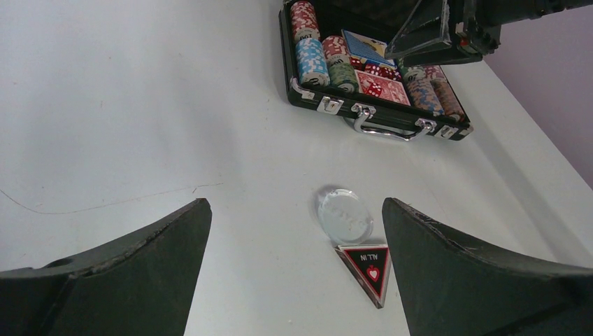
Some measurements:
The spot at pixel column 543, row 131 is at a depth of 64.8cm.
The spot at pixel column 102, row 317 and the spot at pixel column 184, row 89 sit about 31.1cm from each other.
Relative to the camera, the spot at pixel column 114, row 44 sits at a depth of 33.6cm.
The spot at pixel column 102, row 317 sits 6.8cm from the camera.
Given the spot at pixel column 332, row 204 and the spot at pixel column 449, row 255, the farther one from the lens is the spot at pixel column 332, row 204.
Along the depth axis, the spot at pixel column 184, row 89 lies beyond the spot at pixel column 100, row 239 by 10.8cm.
